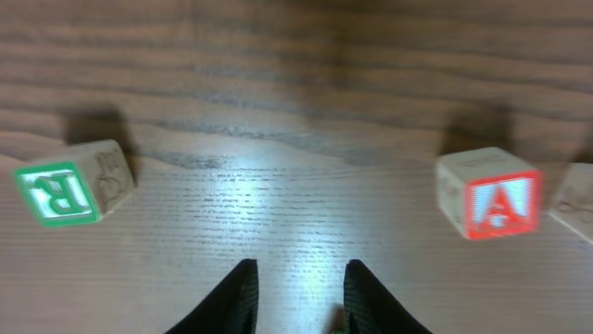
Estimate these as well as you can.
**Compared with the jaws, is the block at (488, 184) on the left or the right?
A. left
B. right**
B. right

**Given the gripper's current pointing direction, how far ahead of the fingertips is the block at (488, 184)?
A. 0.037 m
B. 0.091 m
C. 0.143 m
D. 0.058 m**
A. 0.037 m

